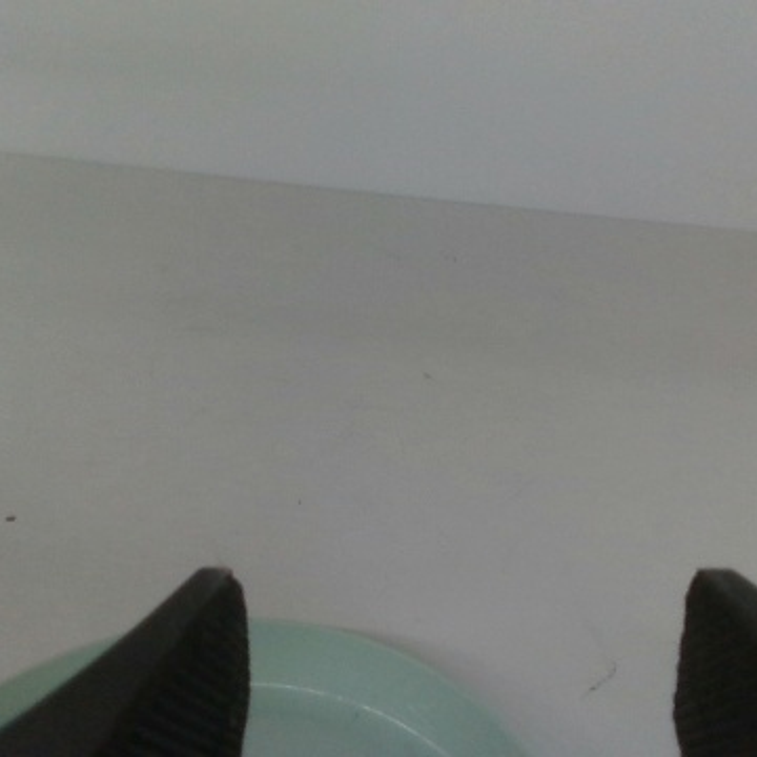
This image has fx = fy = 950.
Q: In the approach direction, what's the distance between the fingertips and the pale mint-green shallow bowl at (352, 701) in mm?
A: 128 mm
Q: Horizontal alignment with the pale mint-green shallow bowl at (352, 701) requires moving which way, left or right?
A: Left
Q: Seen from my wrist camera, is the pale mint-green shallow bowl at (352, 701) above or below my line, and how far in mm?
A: Down 115 mm
